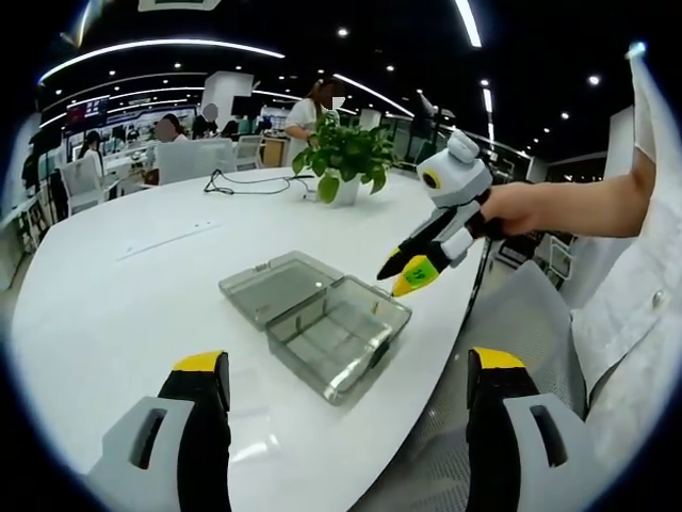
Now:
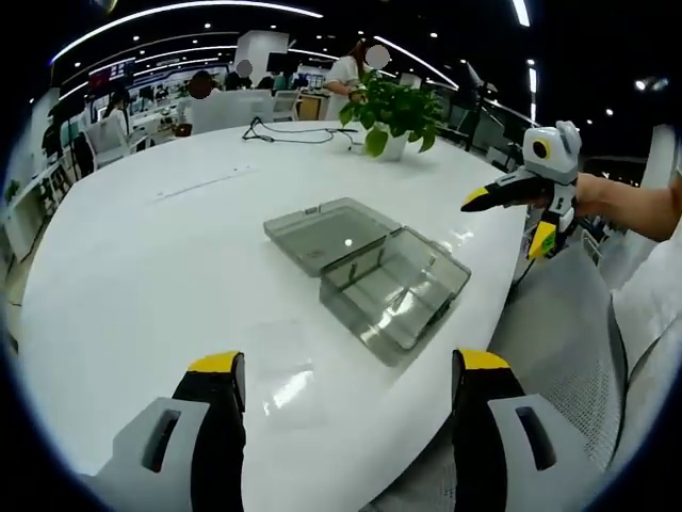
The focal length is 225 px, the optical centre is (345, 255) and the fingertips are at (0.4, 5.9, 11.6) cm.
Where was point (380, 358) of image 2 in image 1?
[327, 400]
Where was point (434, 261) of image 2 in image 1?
[377, 306]
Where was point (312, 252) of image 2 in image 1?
[262, 307]
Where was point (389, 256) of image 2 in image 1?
[334, 305]
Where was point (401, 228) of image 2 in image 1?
[343, 278]
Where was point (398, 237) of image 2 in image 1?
[339, 287]
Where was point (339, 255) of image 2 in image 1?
[282, 310]
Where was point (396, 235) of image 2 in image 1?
[338, 285]
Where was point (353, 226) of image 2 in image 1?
[301, 278]
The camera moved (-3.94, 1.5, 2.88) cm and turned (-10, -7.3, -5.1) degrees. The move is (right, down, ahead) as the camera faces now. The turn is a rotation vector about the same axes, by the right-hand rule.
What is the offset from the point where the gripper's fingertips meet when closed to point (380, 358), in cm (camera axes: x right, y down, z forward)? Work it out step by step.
In image 1: (327, 400)
Lens distortion: too large to triangulate
Estimated depth ≈ 20.4 cm
Right of the camera ≈ 3.5 cm
Down from the camera ≈ 10.3 cm
From the fingertips = (right, down, depth) - fingertips = (3.5, 10.3, 20.4) - (0.4, 5.9, 11.6) = (3.1, 4.4, 8.8) cm
Between the fingers? no
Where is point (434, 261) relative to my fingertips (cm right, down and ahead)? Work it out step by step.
In image 1: (377, 306)
Lens distortion: too large to triangulate
Estimated depth ≈ 29.3 cm
Right of the camera ≈ 12.2 cm
Down from the camera ≈ 0.9 cm
From the fingertips = (right, down, depth) - fingertips = (12.2, 0.9, 29.3) - (0.4, 5.9, 11.6) = (11.8, -5.0, 17.7) cm
Between the fingers? no
